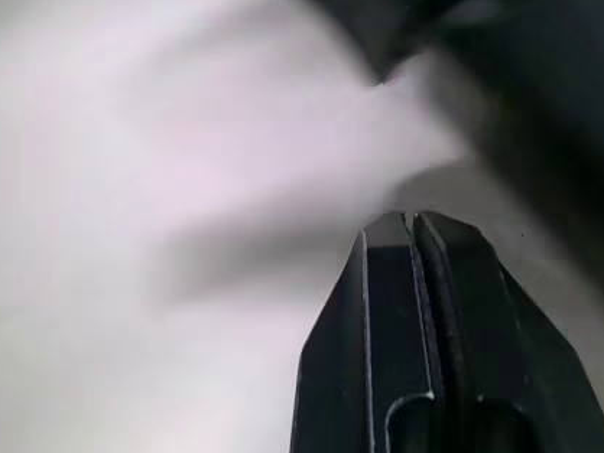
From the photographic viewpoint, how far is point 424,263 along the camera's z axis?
7.8 cm

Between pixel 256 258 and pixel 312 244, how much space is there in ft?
0.035

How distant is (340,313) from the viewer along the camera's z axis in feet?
0.229

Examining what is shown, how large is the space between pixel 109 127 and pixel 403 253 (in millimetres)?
72

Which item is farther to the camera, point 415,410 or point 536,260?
point 536,260

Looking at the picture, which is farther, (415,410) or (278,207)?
(278,207)

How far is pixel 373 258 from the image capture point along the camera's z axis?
0.076 m

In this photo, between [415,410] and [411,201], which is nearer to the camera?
[415,410]

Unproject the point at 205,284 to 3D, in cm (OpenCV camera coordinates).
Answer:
(-1.8, 1.1, 10.8)

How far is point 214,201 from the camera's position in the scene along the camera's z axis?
0.363 feet

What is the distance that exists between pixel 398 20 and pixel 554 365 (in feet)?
0.170

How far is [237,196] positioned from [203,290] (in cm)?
1.9

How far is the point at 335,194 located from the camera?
0.106 m

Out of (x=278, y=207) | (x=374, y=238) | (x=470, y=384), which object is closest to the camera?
(x=470, y=384)

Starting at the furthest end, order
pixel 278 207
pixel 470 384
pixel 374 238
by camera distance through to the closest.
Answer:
pixel 278 207, pixel 374 238, pixel 470 384

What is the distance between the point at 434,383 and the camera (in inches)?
2.42

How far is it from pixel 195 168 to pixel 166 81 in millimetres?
20

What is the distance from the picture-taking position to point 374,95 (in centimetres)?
10.8

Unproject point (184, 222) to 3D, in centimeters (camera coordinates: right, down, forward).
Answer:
(-2.2, -0.1, 11.1)

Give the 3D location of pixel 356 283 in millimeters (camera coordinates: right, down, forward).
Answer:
(7, 7, 73)

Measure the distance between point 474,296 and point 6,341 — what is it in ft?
0.298

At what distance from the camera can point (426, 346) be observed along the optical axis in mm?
65

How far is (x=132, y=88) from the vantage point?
119mm
